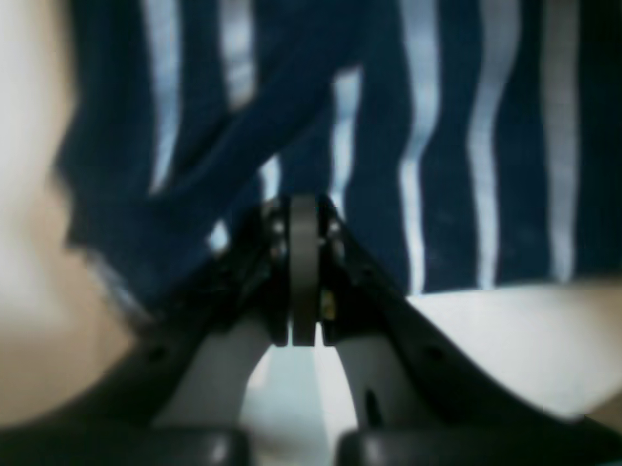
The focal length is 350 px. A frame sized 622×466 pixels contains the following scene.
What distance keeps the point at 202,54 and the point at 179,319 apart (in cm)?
9.2

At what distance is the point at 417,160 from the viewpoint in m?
0.138

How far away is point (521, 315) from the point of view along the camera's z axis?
149mm

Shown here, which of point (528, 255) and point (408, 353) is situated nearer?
point (408, 353)

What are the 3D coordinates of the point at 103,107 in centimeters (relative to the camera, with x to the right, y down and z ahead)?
(-6.8, -4.1, 11.3)

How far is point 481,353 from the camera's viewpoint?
0.147 metres

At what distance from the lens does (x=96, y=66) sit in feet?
0.363

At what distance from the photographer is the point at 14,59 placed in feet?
0.354

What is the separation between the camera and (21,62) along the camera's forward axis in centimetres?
10.8

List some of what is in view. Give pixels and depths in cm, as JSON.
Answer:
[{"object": "t-shirt", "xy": [462, 161], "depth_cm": 14.0}]

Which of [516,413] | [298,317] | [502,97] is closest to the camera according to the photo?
[516,413]

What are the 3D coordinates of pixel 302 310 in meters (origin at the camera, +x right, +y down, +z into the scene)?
(-0.002, 0.022, 0.100)

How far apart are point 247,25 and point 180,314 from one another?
0.324 ft

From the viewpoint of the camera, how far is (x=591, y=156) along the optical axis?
0.145m

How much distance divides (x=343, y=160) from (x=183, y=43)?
6.8cm

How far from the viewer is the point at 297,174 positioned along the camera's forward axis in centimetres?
13.3

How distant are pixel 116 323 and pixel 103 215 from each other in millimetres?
38
